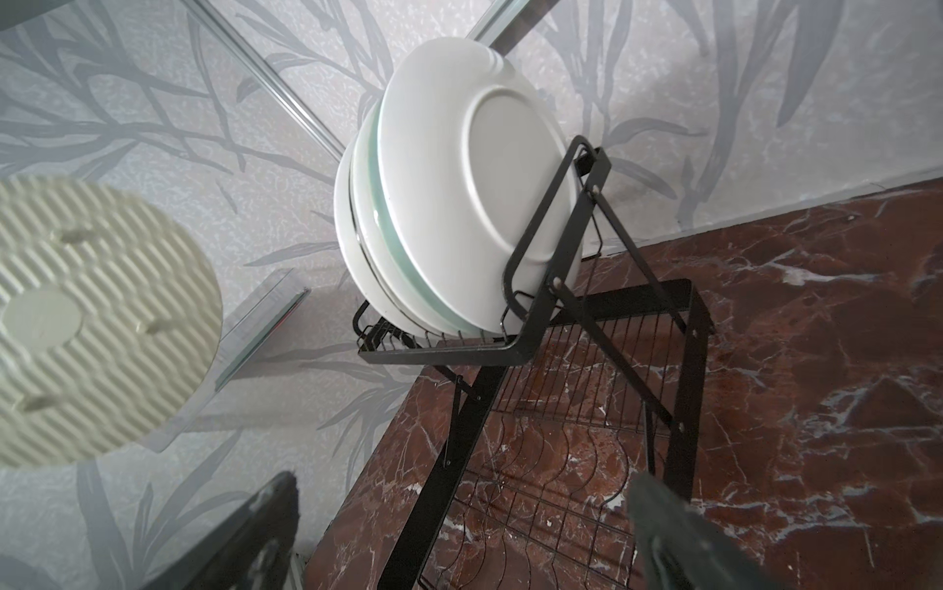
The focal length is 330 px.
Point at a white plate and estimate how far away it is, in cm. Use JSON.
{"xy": [469, 140], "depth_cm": 19.6}
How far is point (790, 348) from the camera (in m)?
0.317
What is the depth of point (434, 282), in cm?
19.4
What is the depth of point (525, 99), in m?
0.237
